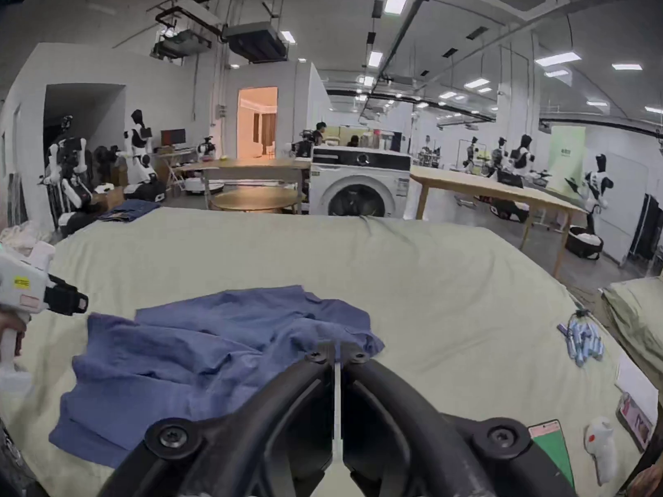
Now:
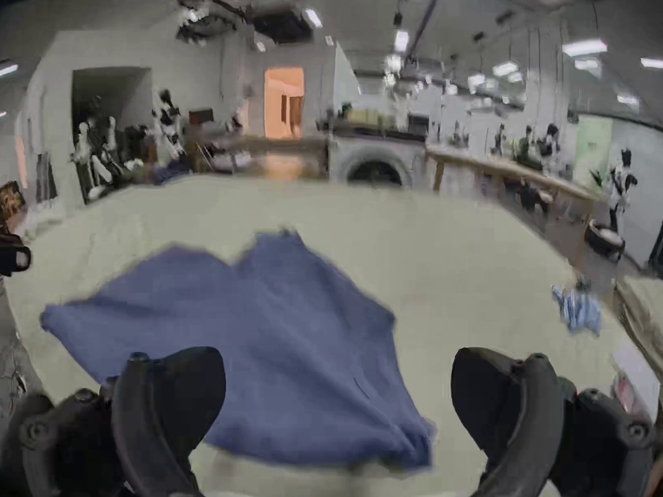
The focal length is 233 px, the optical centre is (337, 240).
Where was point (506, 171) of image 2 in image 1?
[491, 191]
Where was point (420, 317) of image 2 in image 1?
[448, 389]
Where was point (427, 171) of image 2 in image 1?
[412, 195]
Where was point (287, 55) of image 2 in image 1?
[261, 74]
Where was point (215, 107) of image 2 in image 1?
[187, 128]
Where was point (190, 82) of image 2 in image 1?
[163, 102]
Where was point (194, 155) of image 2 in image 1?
[166, 178]
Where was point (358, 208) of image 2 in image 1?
[352, 251]
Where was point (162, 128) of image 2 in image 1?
[134, 149]
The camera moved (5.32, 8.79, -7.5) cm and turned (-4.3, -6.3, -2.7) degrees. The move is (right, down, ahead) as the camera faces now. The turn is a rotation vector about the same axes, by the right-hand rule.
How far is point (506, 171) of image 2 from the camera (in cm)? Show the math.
In image 1: (491, 191)
Lens distortion: too large to triangulate
Depth ≈ 119.5 cm
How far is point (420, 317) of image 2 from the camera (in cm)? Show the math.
In image 1: (448, 389)
Lens distortion: too large to triangulate
Depth ≈ 35.2 cm
